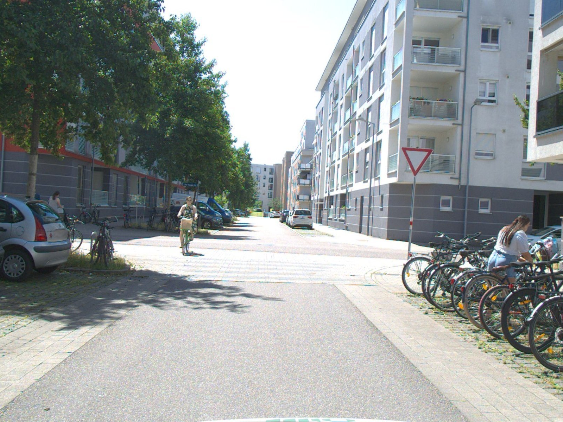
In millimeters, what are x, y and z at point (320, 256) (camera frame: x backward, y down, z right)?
(-19313, 1487, 1308)

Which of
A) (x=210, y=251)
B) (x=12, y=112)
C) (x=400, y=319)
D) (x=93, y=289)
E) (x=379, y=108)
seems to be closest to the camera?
(x=400, y=319)

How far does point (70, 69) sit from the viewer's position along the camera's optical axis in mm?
12368

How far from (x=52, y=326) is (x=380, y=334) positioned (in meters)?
4.17

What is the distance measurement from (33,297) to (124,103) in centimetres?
650

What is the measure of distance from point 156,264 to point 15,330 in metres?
8.11

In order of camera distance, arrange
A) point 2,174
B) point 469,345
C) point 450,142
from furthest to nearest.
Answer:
point 450,142 → point 2,174 → point 469,345

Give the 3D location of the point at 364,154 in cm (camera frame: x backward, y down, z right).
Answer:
(-4140, -391, 605)

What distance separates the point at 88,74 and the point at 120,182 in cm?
3132

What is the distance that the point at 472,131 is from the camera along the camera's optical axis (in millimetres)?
31045

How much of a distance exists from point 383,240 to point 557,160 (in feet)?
55.9

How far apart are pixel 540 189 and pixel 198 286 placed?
25.7 m

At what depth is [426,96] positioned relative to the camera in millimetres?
33826

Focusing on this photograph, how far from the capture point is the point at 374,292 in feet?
36.5

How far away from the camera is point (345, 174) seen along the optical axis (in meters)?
53.2

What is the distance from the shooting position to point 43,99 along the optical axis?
13.2 metres

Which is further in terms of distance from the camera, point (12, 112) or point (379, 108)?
point (379, 108)

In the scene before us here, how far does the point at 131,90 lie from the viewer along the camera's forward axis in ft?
42.6

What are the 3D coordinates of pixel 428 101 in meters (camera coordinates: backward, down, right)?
(-31.01, -5.68, 8.05)

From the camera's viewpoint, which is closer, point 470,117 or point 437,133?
point 470,117

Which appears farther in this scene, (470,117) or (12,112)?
(470,117)

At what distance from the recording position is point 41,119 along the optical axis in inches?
508

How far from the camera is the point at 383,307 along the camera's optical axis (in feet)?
30.3
